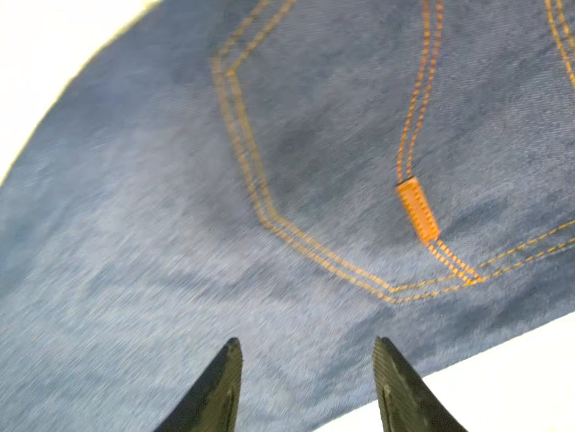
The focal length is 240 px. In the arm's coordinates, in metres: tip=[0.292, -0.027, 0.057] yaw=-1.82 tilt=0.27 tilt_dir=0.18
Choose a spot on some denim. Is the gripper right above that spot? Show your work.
Denim: pixel (125, 261)
Where the gripper would land: (312, 285)
Error right in the image ≈ -0.121 m
Error up in the image ≈ 0.007 m
Image right, in the arm's axes = (cos(yaw), sin(yaw)) = (cos(-1.82), sin(-1.82)) = (-0.247, -0.969)
Image up, in the arm's axes = (-sin(yaw), cos(yaw)) = (0.969, -0.247)
Move = error right × image right + error up × image up = -0.121 × (-0.247, -0.969) + 0.007 × (0.969, -0.247) = (0.037, 0.116) m
New position = tip + move = (0.292, -0.027) + (0.037, 0.116) = (0.329, 0.089) m
Distance to move = √(0.037² + 0.116²) = 0.122 m
Lined up (within 0.02 m)? 0.122 ≥ 0.02, so no
